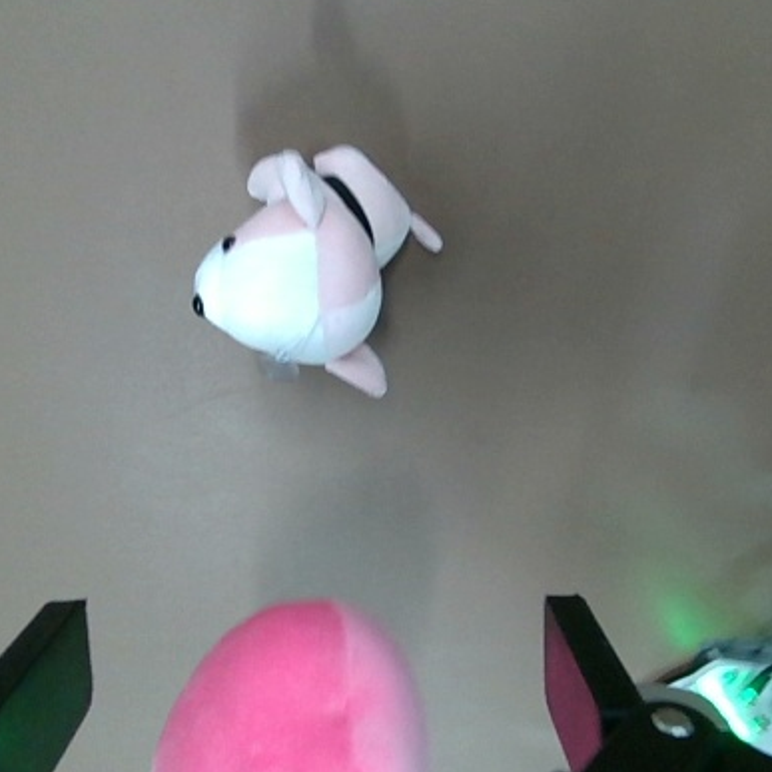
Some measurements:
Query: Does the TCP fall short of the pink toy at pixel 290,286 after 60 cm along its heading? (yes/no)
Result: no
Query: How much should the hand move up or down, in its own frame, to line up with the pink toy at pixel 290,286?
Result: up: 5.1 cm
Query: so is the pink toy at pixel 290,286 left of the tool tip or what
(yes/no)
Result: yes
